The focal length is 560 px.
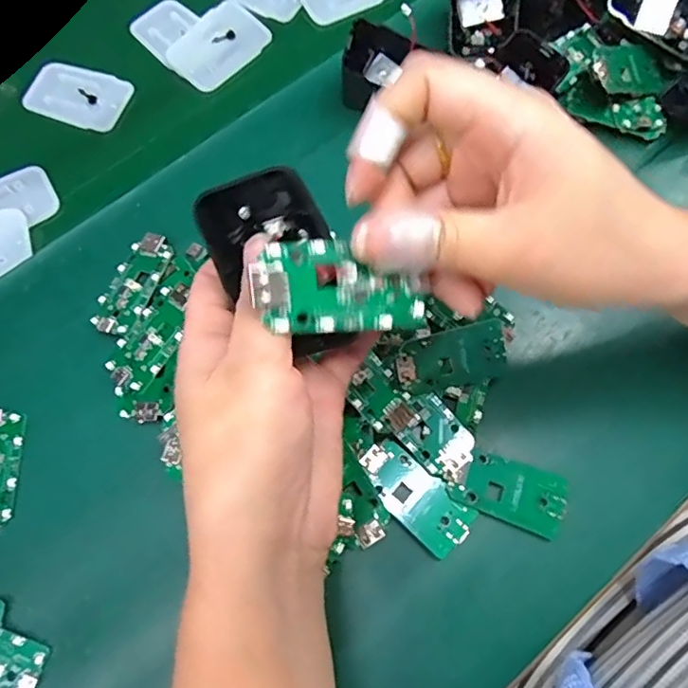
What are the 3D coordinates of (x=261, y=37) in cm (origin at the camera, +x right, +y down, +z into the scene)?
(-5.9, -21.9, 39.7)

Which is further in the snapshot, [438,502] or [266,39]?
[266,39]

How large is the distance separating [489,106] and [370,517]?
0.198 metres

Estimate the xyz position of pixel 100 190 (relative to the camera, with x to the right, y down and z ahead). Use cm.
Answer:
(-15.9, -10.1, 36.3)

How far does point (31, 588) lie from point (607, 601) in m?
0.306

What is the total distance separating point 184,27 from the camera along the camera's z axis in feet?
1.308

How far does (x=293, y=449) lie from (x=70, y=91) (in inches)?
13.30

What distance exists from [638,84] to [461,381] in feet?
0.747

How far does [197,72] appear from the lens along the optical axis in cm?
38.2

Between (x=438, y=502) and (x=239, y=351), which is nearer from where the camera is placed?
(x=239, y=351)

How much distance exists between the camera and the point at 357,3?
40.7 cm

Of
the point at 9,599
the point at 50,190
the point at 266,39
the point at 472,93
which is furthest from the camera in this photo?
the point at 266,39

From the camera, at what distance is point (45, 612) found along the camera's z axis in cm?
27.7

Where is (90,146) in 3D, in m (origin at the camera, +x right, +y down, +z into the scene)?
(-0.170, -0.132, 0.373)

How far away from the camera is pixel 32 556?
28.5 cm

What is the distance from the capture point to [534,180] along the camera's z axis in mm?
173

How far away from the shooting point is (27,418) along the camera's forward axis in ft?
1.007

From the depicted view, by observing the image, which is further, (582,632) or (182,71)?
(182,71)

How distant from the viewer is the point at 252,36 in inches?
15.57

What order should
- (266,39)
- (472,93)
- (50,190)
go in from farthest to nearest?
(266,39), (50,190), (472,93)

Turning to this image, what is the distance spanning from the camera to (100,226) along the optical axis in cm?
34.3

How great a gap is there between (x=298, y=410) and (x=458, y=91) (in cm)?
11.1

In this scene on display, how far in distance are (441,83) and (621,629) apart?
285mm
